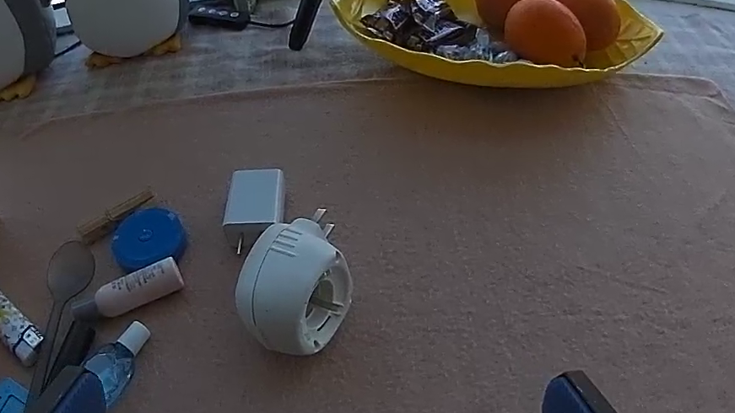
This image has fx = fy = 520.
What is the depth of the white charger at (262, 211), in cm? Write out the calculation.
True size ≈ 3.8 cm
Edges: (223, 211), (284, 211)
Size in the image = 284 − 223 = 61 px
Distance = focal length × true size ÷ size in the image = 520 × 3.8 ÷ 61 = 32.4 cm
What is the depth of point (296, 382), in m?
0.266
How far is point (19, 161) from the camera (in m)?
0.402
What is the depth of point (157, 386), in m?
0.268
